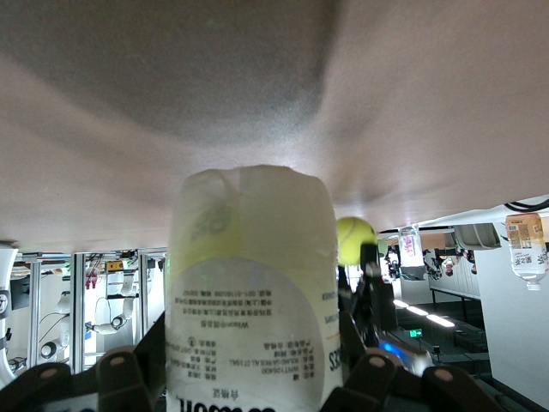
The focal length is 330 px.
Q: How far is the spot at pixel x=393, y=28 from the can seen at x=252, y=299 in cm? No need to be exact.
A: 9 cm
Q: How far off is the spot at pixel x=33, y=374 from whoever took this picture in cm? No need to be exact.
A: 10 cm
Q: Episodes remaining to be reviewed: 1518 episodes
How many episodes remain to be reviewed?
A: 1518 episodes
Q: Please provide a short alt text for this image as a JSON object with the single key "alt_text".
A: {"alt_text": "Upside-down view from a gripper camera of a pale labelled container in a room with robotic equipment"}
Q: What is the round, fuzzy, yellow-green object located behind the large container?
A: It is a tennis ball.
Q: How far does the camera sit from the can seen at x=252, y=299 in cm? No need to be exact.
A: 11 cm
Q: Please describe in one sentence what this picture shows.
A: The picture, which appears upside down, shows a pale bottle with printed text held close to the camera by a dark gripper, with a yellow ball, other bottles and white robotic arms in the room beyond.
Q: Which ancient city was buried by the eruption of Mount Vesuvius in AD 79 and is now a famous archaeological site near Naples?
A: Pompeii
